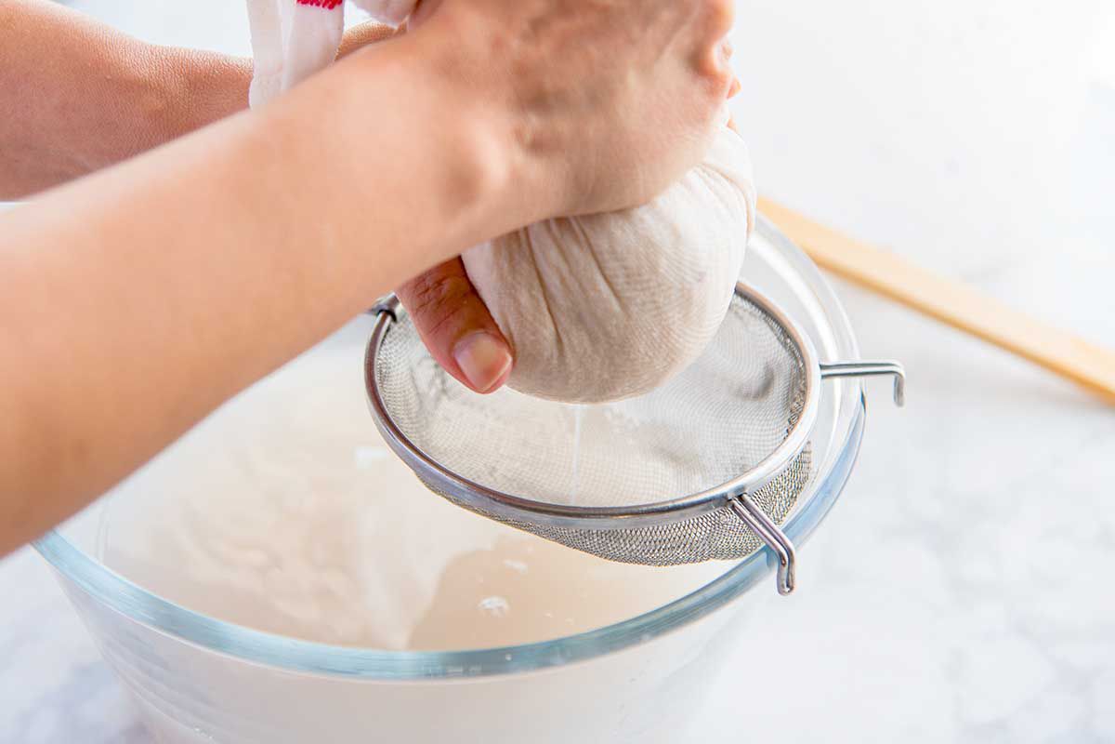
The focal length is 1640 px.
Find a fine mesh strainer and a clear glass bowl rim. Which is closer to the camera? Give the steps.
Fine mesh strainer: pixel (623, 448), depth ≈ 55.7 cm
Clear glass bowl rim: pixel (491, 656), depth ≈ 42.6 cm
Comparison: 42.6 < 55.7
Answer: clear glass bowl rim
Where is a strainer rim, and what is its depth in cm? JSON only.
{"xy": [598, 515], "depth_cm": 47.6}
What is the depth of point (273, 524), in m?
0.552
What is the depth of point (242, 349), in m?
0.320
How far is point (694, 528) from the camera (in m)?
0.494
